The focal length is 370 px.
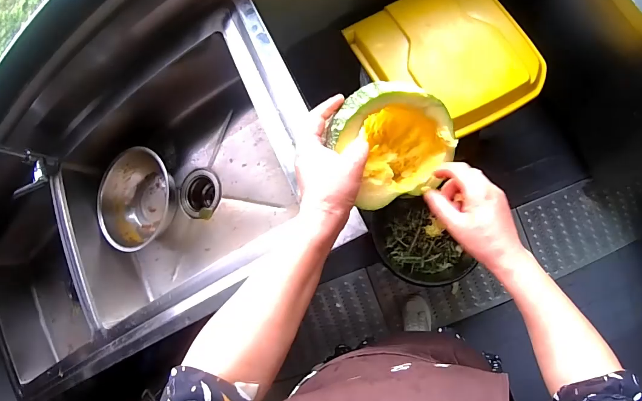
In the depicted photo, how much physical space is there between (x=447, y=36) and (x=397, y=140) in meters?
0.437

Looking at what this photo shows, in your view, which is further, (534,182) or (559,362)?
(534,182)

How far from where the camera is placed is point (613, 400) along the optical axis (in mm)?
221

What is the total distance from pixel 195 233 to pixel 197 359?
59.4cm

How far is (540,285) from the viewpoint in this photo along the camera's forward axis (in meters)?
0.318

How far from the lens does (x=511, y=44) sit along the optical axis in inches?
28.98

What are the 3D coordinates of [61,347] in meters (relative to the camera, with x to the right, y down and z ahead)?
(-0.874, 0.442, 0.930)

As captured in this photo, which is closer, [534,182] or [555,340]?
[555,340]

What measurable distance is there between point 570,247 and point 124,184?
1.457 meters

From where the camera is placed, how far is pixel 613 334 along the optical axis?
106.4 centimetres

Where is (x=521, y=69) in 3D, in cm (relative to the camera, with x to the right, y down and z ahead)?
(44.2, -31.1, 72.3)

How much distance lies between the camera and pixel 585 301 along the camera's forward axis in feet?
3.634

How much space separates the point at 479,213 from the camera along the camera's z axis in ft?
1.166

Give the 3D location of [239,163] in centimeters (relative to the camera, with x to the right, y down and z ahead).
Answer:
(-18.5, -8.6, 83.1)

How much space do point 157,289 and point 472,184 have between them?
2.501 ft

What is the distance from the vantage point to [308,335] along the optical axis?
4.540 ft

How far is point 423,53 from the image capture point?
767 millimetres

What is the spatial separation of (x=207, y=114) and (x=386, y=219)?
599 millimetres

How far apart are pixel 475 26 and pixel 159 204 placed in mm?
870

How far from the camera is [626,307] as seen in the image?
105.4 centimetres
